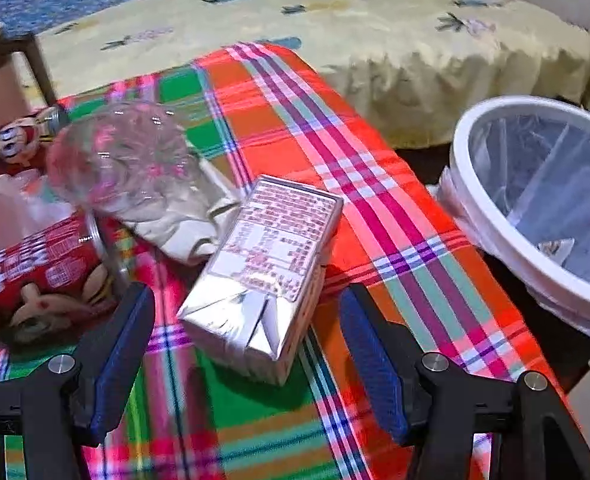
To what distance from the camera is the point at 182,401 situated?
14.2 cm

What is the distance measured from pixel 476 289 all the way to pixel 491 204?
0.063 m

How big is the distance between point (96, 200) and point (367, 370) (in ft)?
0.448

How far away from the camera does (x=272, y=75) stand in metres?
0.344

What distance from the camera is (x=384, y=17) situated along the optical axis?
0.708 m

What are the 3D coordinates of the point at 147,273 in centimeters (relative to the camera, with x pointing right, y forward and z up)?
(-7.9, 18.8, -2.0)

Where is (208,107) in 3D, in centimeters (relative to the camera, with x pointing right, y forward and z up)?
(-7.6, 30.7, 11.8)

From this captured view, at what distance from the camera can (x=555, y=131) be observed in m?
0.297

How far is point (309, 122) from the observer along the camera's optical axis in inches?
10.91

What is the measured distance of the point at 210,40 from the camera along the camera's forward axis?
2.262 ft

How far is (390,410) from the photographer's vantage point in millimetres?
77

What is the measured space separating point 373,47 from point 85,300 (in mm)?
601

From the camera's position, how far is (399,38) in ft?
1.961

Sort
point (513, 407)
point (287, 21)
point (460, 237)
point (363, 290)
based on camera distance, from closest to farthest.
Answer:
point (513, 407) < point (363, 290) < point (460, 237) < point (287, 21)

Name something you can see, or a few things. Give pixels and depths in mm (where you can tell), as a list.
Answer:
- lined white bin [571, 209]
- pink drink carton [269, 269]: 126 mm

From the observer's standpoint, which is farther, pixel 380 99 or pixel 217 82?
pixel 380 99

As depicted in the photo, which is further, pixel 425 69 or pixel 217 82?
pixel 425 69

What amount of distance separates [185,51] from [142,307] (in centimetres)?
70.2
